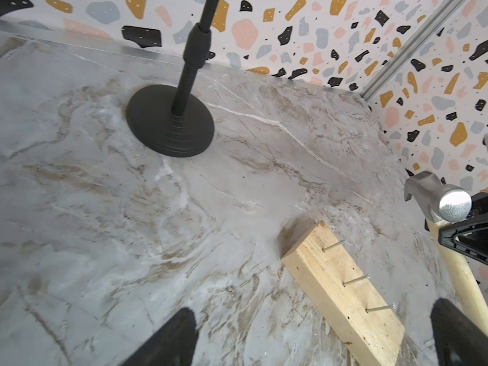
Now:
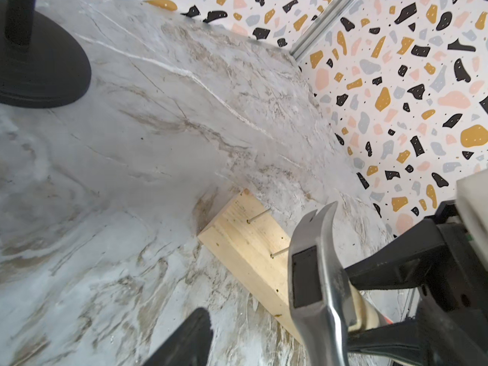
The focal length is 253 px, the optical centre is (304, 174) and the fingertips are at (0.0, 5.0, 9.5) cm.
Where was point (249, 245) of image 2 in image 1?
[324, 272]
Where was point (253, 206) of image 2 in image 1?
[328, 236]
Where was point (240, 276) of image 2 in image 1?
[315, 299]
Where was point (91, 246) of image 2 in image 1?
[209, 258]
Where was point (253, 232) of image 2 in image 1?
[327, 261]
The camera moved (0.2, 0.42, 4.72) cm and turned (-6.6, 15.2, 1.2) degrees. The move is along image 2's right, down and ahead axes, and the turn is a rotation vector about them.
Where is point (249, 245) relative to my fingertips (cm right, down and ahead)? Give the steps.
Same point in image 1: (324, 272)
Lens distortion: small
Corrected for the turn = (324, 272) rotated by (6.6, -15.2, -1.2) degrees = (258, 241)
Parallax in x = 258 - 249 = 9 px, too small to triangulate
Estimated depth: about 30.7 cm
Right of the camera: about -6.6 cm
Down from the camera: about 8.0 cm
Offset = (right, down, depth) - fingertips = (-6.6, 8.0, 30.7) - (0.0, 5.0, 9.5) = (-6.6, 3.0, 21.2) cm
Is that point where the fingertips would close? no
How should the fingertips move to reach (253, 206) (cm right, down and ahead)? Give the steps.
Same point in image 1: (328, 236)
Lens distortion: small
Corrected for the turn = (328, 236) rotated by (6.6, -15.2, -1.2) degrees = (262, 206)
Parallax in x = 262 - 253 = 9 px, too small to triangulate
Estimated depth: about 33.7 cm
Right of the camera: about -6.7 cm
Down from the camera: about 3.9 cm
Offset = (right, down, depth) - fingertips = (-6.7, 3.9, 33.7) - (0.0, 5.0, 9.5) = (-6.7, -1.1, 24.2) cm
Is that point where the fingertips would close? no
